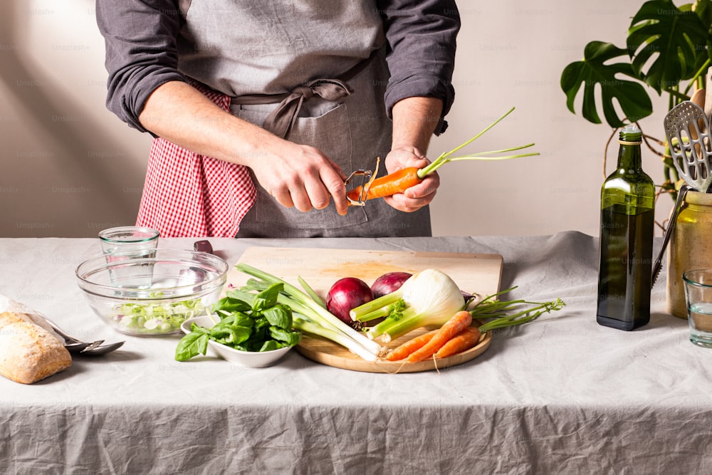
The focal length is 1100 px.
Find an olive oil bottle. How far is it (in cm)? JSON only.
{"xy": [626, 239], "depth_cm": 153.1}
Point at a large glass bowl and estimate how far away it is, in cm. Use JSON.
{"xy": [152, 289], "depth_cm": 154.8}
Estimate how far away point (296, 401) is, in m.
1.375
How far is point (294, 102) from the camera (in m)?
2.124
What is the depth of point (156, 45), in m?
2.003
